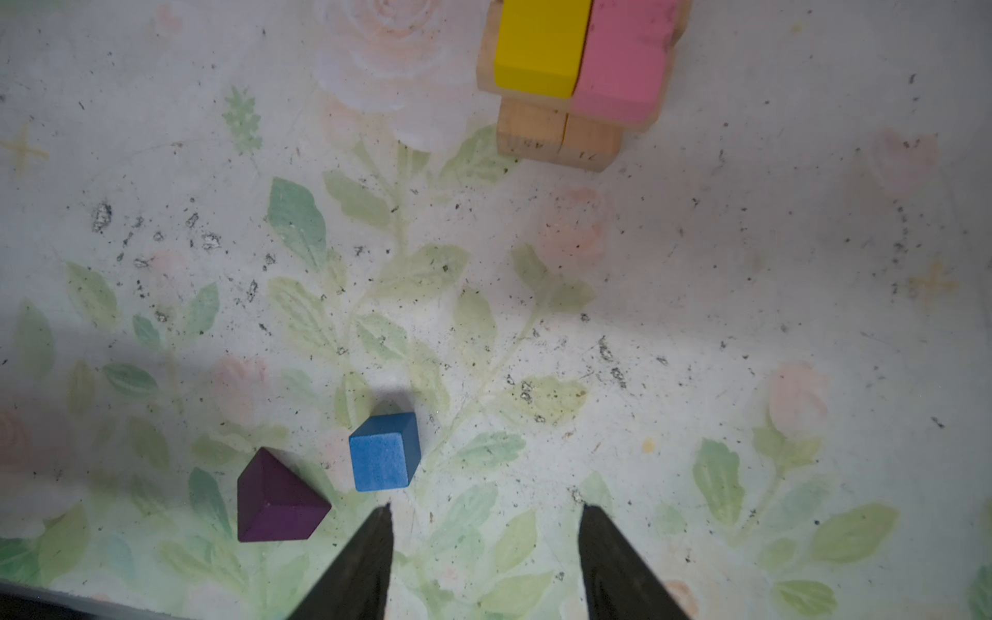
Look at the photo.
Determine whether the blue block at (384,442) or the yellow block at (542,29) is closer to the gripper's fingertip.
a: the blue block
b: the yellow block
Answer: a
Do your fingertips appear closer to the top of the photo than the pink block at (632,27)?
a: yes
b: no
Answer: b
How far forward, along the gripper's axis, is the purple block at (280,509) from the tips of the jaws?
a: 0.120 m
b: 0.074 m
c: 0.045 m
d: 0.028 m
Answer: b
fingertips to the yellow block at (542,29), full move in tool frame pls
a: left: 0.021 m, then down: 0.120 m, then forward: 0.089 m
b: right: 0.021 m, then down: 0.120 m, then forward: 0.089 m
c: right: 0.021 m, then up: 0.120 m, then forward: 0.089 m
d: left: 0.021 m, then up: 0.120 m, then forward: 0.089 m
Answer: c
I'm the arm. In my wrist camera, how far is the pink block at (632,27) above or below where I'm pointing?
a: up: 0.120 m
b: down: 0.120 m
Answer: a
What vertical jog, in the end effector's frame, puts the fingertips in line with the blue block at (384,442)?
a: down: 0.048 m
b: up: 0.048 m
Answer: a
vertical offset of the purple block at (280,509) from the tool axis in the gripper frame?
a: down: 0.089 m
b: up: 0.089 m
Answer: a
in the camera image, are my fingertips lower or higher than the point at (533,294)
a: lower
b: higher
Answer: a
